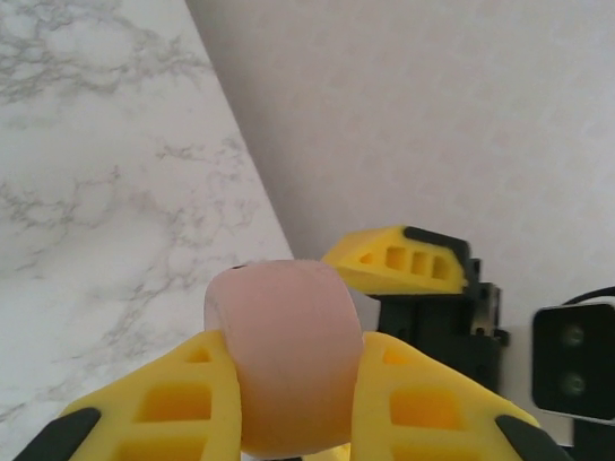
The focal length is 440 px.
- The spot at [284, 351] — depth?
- 8.5 centimetres
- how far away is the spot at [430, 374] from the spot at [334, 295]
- 2.5 centimetres
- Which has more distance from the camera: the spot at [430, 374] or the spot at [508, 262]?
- the spot at [508, 262]
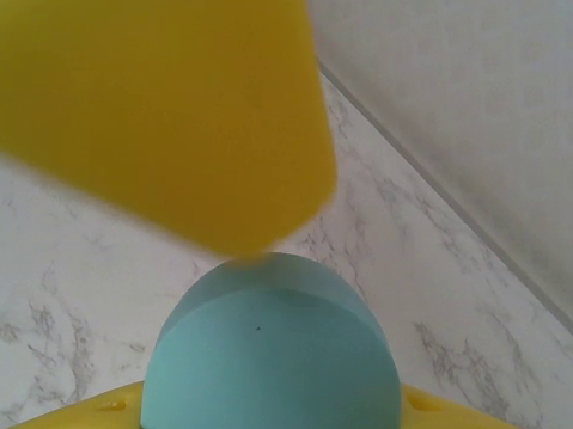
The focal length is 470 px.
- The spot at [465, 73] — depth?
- 59.8 centimetres
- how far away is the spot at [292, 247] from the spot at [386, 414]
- 43.4 centimetres
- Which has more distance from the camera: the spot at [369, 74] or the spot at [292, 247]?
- the spot at [369, 74]
